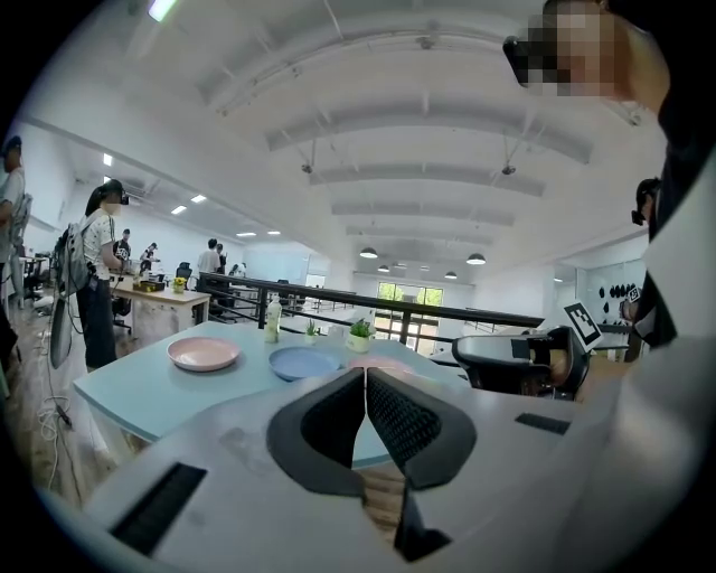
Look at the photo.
For this image, determine the depth of the spot at (x=404, y=190).
12.1 ft
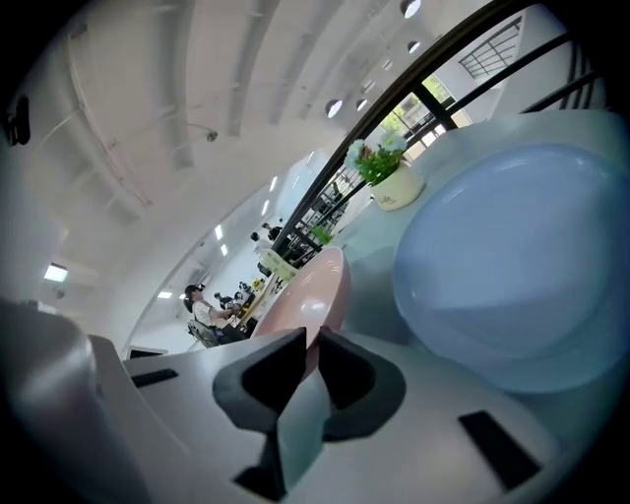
For this image, determine the depth of the spot at (x=195, y=240).
7.0 ft
